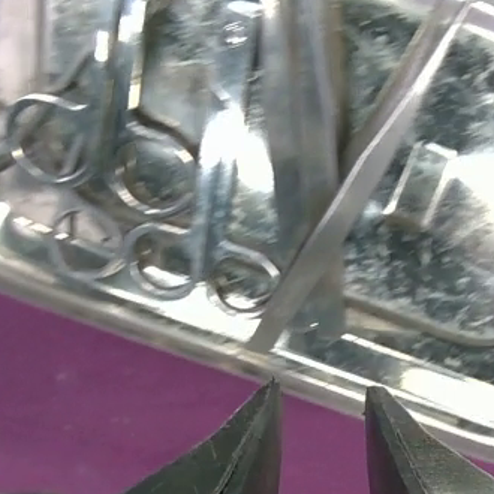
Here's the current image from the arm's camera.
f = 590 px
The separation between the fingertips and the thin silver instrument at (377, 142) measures 0.072m.
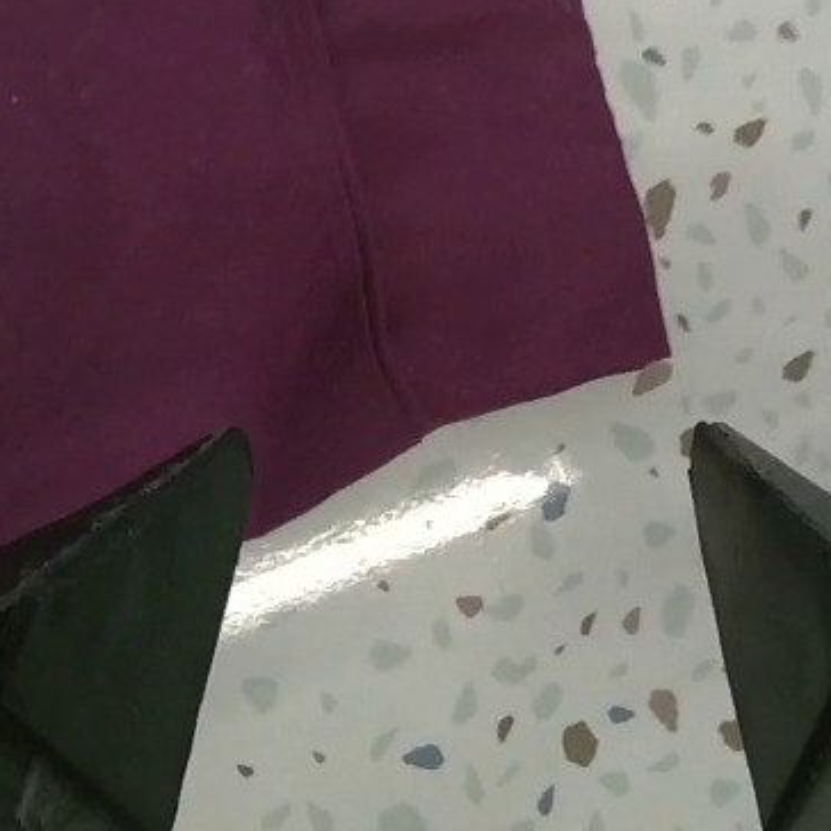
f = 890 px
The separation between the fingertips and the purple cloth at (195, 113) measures 0.171m.
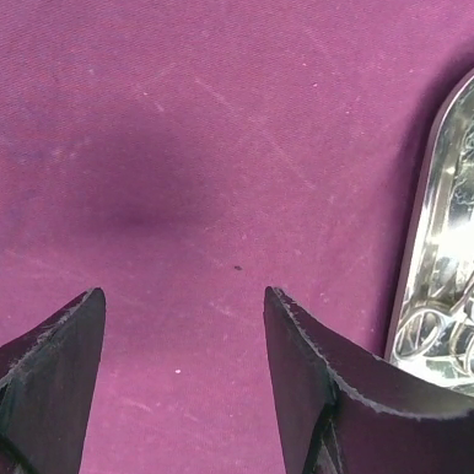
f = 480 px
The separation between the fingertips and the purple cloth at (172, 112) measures 0.060m.
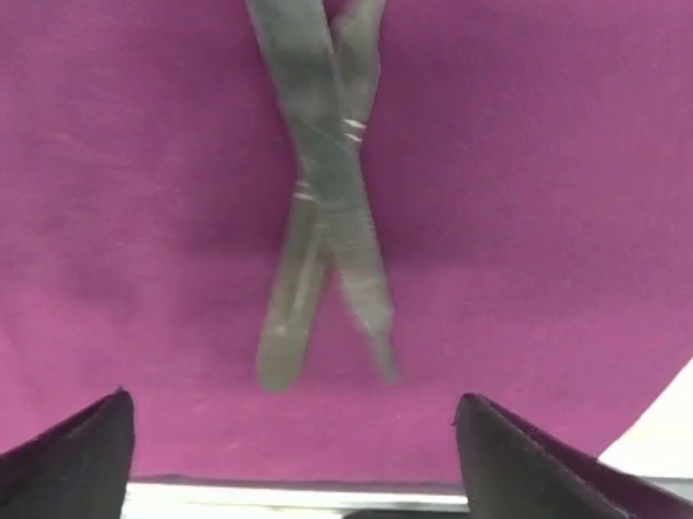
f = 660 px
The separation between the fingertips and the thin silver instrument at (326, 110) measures 0.066m.
